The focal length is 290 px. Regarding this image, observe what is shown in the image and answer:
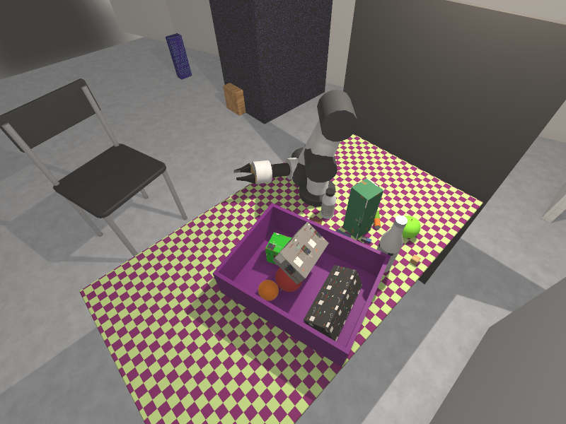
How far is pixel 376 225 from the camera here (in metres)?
1.015

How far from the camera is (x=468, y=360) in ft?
4.441

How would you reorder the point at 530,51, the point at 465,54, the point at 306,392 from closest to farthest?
1. the point at 306,392
2. the point at 530,51
3. the point at 465,54

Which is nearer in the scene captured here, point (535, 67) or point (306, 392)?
point (306, 392)

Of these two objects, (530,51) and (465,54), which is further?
(465,54)

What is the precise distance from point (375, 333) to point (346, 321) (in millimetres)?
741

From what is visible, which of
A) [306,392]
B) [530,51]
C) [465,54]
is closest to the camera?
[306,392]

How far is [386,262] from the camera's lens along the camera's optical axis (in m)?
0.806

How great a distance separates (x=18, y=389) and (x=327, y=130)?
5.786 feet

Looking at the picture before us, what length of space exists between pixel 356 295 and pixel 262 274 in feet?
0.960

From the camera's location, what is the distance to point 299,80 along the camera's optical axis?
2629 mm

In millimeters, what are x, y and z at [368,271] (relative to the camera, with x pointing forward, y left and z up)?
(910, -269, -187)

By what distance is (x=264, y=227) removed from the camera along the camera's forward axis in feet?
3.162

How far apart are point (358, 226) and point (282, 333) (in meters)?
0.409

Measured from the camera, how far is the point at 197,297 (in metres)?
0.881

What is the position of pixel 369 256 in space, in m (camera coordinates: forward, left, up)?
(0.854, -0.254, -0.130)

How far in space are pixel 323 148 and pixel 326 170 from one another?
83mm

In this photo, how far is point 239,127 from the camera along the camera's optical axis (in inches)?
103.03

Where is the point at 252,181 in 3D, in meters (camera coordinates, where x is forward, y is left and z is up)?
(1.051, 0.109, 0.109)

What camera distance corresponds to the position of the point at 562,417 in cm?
55.3

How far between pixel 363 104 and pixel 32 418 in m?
1.968

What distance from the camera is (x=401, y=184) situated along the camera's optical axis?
116.8cm

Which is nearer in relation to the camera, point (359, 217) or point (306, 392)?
point (306, 392)
